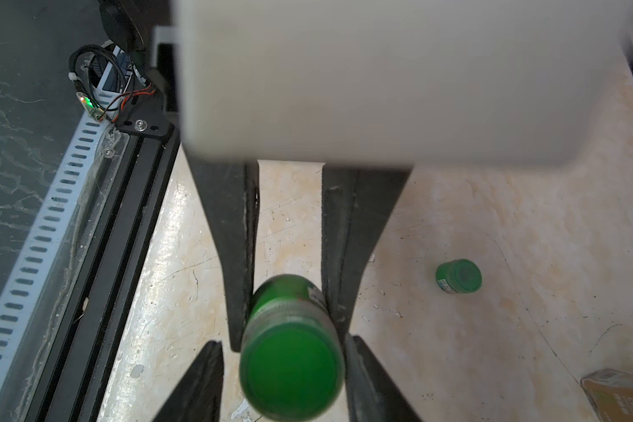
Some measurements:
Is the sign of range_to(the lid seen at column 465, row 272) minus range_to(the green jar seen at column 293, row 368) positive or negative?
positive
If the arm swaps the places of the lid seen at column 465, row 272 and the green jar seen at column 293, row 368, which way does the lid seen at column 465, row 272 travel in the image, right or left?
left
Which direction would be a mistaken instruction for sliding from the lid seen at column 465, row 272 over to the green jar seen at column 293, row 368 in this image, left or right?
right
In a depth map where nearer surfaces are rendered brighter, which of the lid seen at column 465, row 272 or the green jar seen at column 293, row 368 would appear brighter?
the green jar
